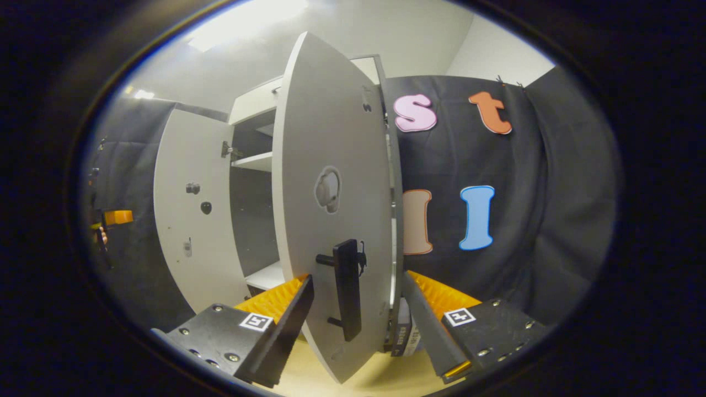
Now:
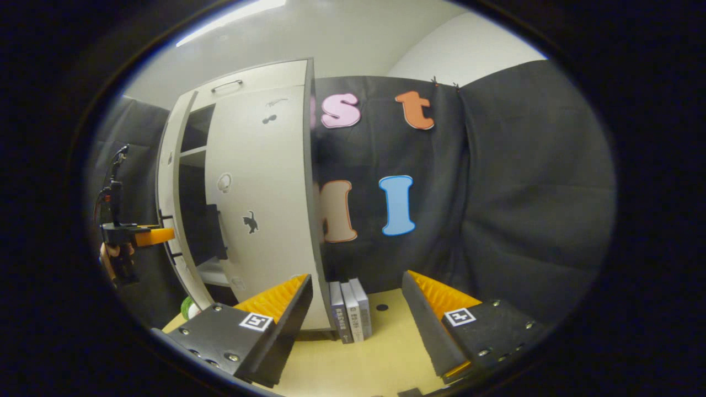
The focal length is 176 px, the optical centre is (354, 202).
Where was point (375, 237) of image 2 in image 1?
[451, 251]
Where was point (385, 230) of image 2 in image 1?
[462, 244]
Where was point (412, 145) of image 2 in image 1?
[492, 152]
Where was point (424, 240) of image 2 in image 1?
[499, 256]
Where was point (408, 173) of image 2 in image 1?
[490, 183]
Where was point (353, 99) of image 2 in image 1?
[425, 100]
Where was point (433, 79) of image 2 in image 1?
[498, 78]
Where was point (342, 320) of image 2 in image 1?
[402, 336]
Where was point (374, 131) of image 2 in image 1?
[453, 135]
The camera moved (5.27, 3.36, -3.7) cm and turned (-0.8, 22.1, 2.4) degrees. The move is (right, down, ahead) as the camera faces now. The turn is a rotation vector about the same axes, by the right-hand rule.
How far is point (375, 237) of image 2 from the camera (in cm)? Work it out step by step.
In image 1: (451, 251)
Lens distortion: too large to triangulate
Depth ~ 83.2 cm
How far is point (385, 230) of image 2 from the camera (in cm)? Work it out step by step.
In image 1: (462, 244)
Lens distortion: too large to triangulate
Depth ~ 82.5 cm
